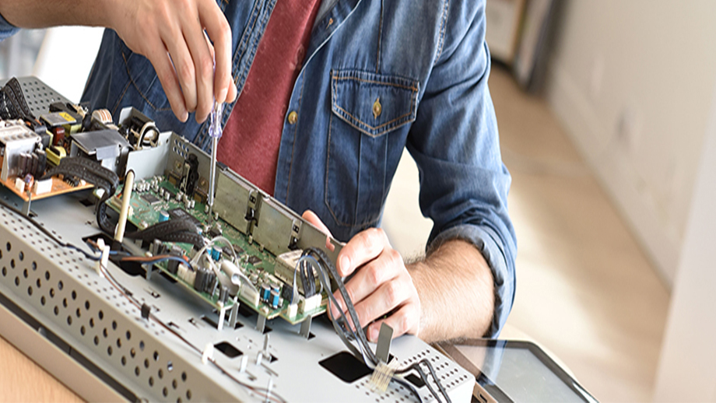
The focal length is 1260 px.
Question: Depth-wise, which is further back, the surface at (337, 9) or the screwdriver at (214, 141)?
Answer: the surface at (337, 9)

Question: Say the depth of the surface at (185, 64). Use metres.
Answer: approx. 1.23m

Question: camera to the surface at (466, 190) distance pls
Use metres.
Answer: approx. 1.57m

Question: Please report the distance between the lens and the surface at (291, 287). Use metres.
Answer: approx. 1.09m

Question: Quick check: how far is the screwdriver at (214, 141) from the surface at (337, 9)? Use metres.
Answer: approx. 0.41m

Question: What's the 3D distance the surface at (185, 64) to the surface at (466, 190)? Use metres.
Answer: approx. 0.47m

